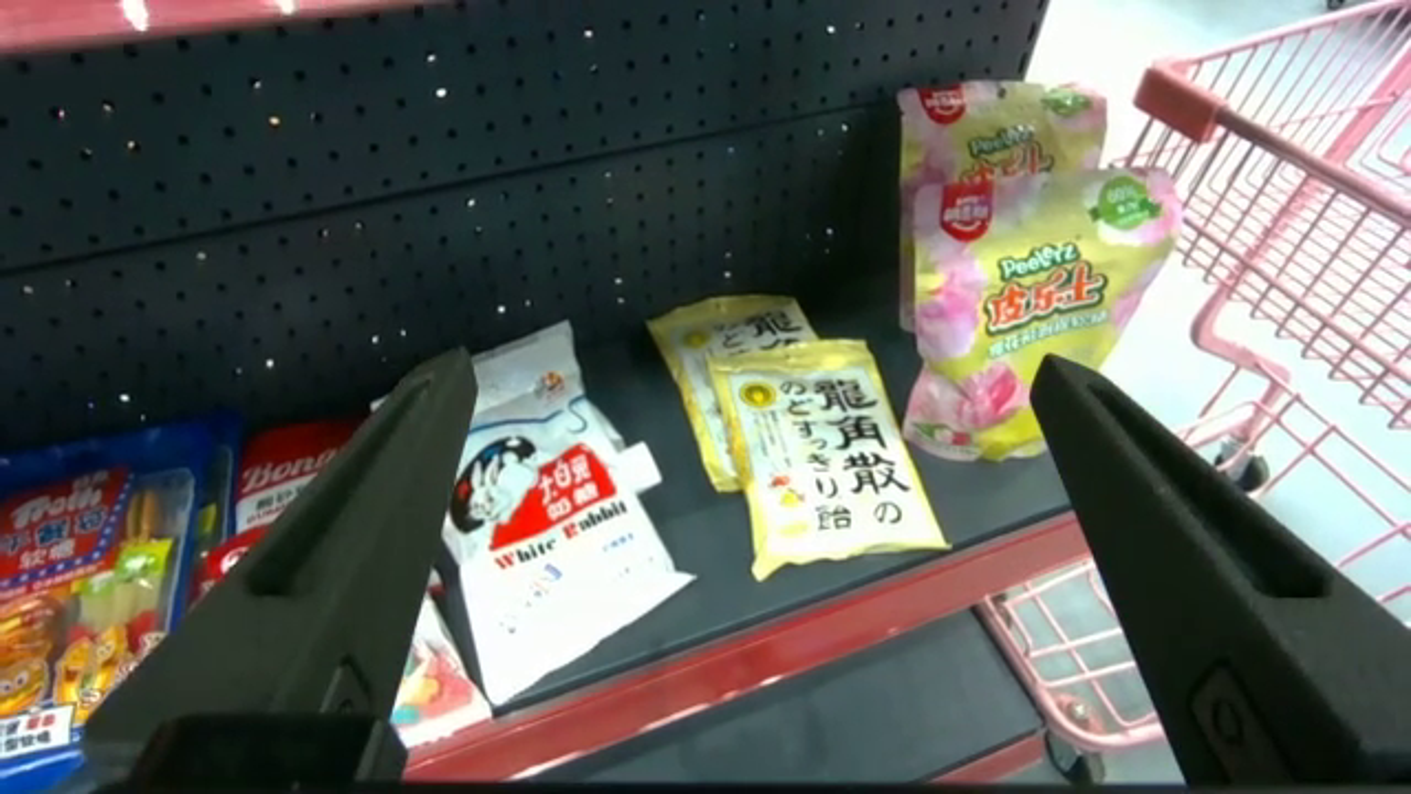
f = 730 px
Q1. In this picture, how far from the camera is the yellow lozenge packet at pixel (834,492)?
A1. It's 0.482 m away.

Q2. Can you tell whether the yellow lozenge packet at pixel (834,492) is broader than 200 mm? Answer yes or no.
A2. No

